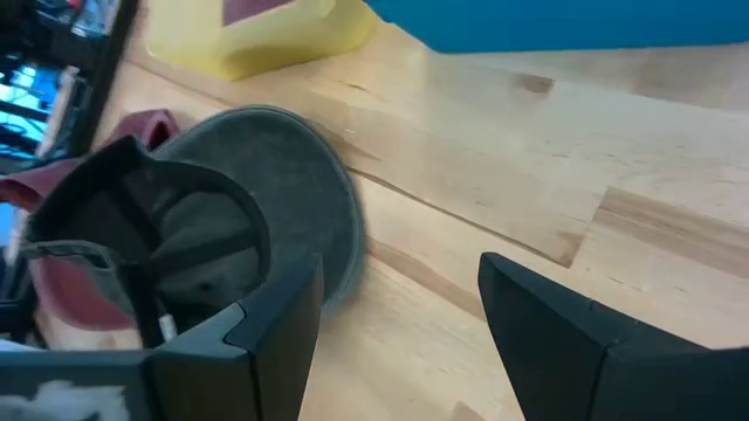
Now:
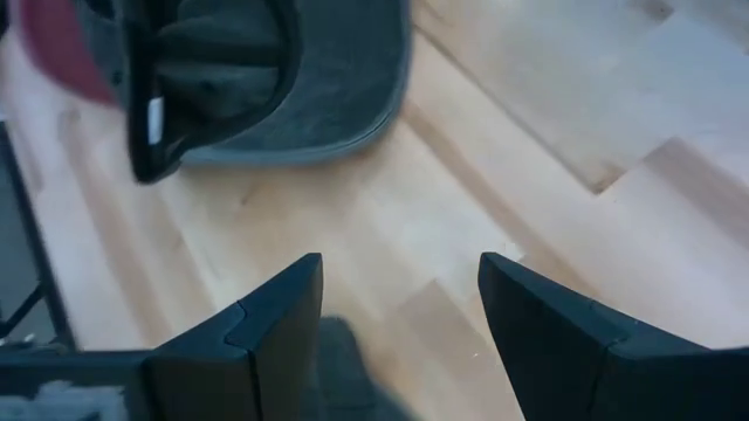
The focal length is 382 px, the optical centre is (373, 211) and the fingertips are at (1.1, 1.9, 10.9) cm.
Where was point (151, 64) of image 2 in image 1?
[152, 287]
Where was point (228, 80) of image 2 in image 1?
[217, 273]
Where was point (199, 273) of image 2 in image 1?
out of view
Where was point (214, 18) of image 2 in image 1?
[191, 226]
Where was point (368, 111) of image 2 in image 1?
[339, 261]
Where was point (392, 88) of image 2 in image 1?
[352, 232]
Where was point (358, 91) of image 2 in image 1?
[325, 245]
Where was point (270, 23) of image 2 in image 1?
[236, 212]
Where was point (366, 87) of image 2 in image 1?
[330, 239]
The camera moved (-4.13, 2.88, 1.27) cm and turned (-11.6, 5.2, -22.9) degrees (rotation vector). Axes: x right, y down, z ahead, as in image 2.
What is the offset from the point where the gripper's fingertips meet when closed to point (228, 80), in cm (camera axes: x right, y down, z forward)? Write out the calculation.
In image 1: (217, 273)
Lens distortion: small
With the camera's turn undone = (217, 273) rotated by (11.6, -5.2, 22.9) degrees = (178, 122)
Shift in x = 178 - 228 = -50 px
Pixels from centre = 178 - 373 = -195 px
Depth = (focal length * move right - pixels from centre * move ahead) / shift = (382 * (-4.13) - (-195) * 1.27) / (-50) = (-1577.66 - (-247.65)) / (-50) = -1330.01 / (-50) = 26.6 cm
Right of the camera: about -10.2 cm
Down from the camera: about -9.3 cm
Offset = (right, down, depth) - fingertips = (-10.2, -9.3, 26.6) - (1.1, 1.9, 10.9) = (-11.3, -11.2, 15.7) cm
Between the fingers? no
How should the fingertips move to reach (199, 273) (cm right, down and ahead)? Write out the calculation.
In image 1: out of view, so can't triangulate
Depth: about 27.4 cm
Right of the camera = (x - centre x) * depth / focal length = (199 - 373) * 27.4 / 382 = -12.5 cm
Down from the camera = (y - centre y) * depth / focal length = (273 - 211) * 27.4 / 382 = 4.4 cm
Offset = (right, down, depth) - fingertips = (-12.5, 4.4, 27.4) - (1.1, 1.9, 10.9) = (-13.6, 2.5, 16.5) cm
Between the fingers? no
